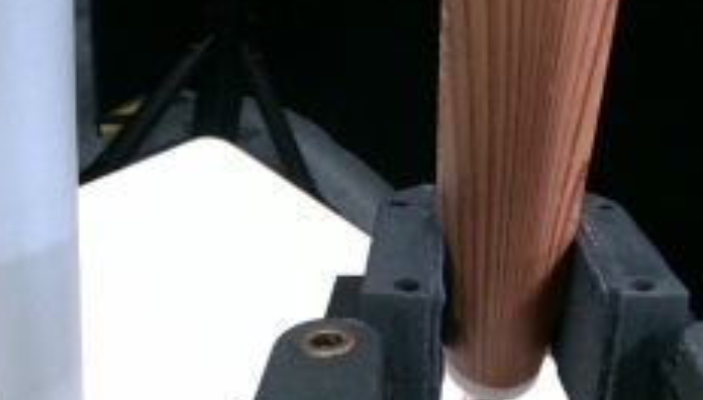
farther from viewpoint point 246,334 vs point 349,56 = Point 349,56.
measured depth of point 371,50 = 1540 mm.
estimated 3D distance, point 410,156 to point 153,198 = 1047 mm.
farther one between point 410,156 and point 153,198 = Point 410,156.
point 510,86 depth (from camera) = 77 mm.
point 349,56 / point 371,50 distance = 65 mm.
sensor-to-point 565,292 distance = 95 mm.
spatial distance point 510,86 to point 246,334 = 447 mm.
